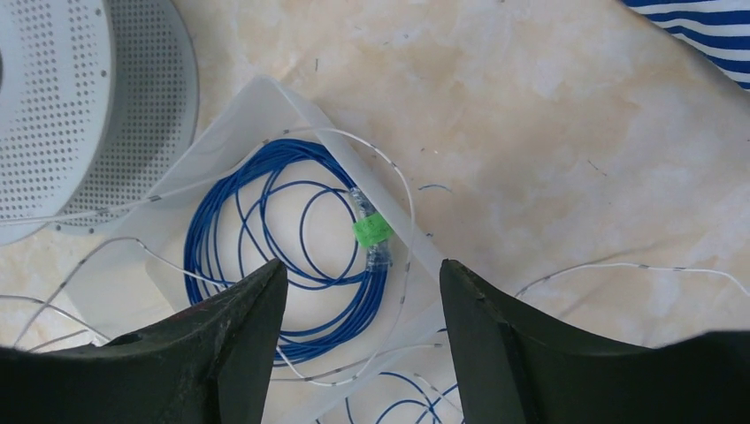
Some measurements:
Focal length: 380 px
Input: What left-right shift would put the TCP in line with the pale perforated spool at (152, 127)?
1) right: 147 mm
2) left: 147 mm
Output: 2) left: 147 mm
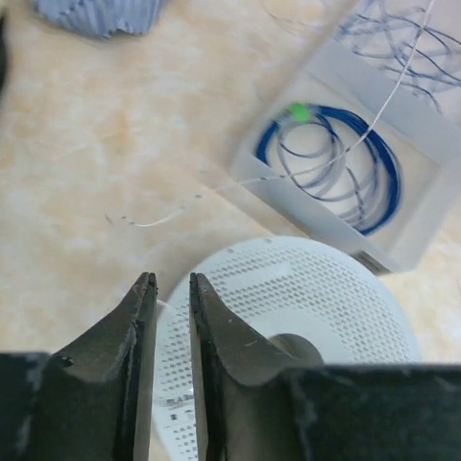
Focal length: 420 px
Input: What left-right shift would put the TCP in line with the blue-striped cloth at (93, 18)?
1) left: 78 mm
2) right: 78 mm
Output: 1) left: 78 mm
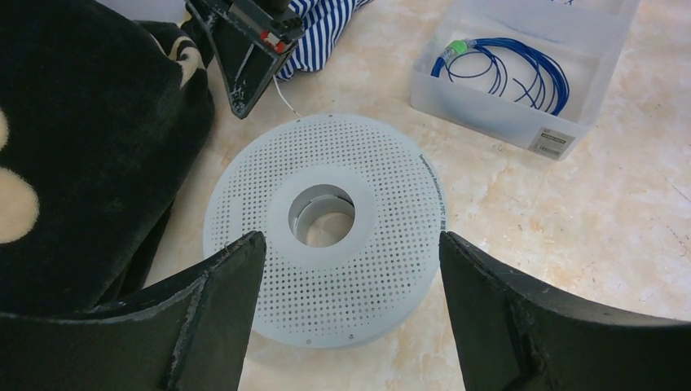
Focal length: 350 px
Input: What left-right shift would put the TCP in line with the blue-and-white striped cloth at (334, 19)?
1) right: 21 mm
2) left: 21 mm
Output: 2) left: 21 mm
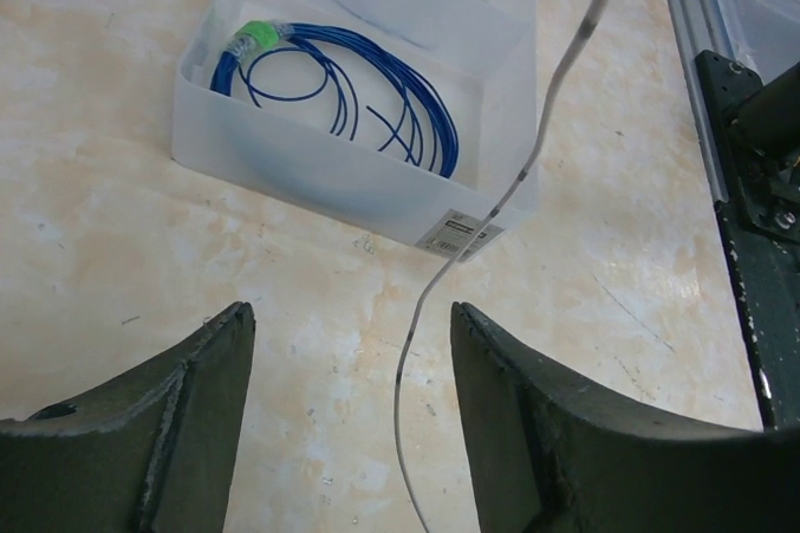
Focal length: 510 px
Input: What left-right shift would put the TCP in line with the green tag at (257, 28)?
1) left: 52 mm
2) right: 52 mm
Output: 1) left: 52 mm
